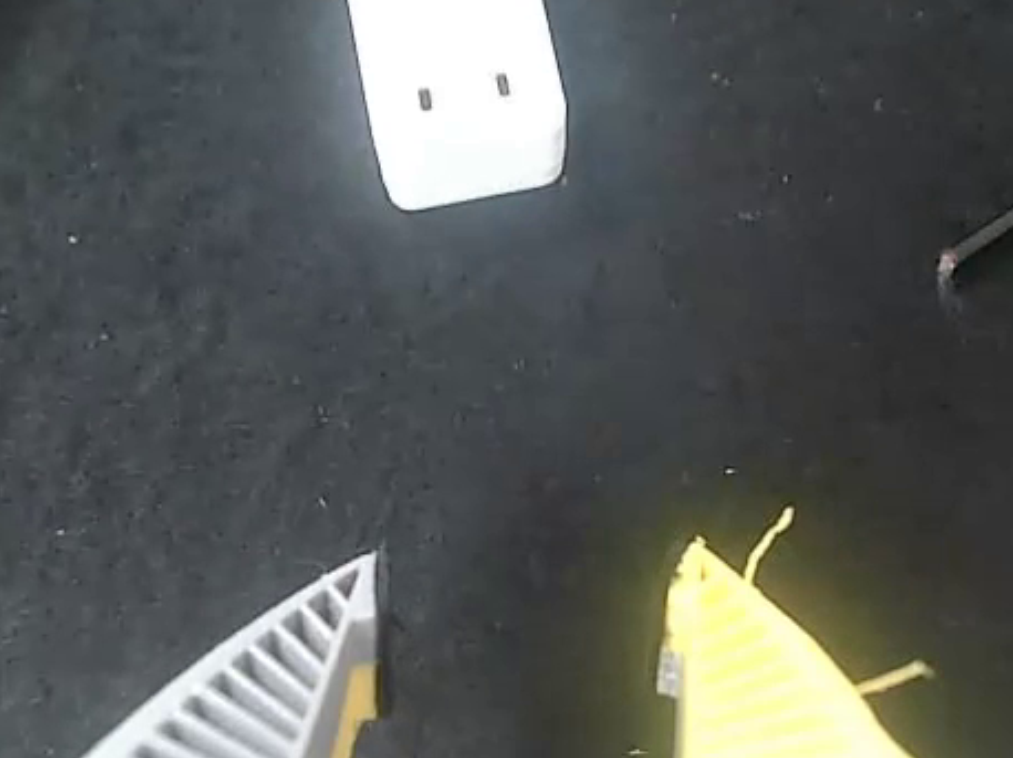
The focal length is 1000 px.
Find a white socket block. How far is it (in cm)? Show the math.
Location: (463, 93)
Edge pixels: (362, 72), (549, 37)
Apparent span = sqrt((549 - 362)^2 + (72 - 37)^2) = 190 px
Real span: about 2.9 cm
Distance = focal length * real span / apparent span = 1000 * 2.9 / 190 = 15.3 cm
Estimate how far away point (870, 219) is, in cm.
17.2
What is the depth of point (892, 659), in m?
0.158
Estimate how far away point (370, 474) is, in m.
0.161
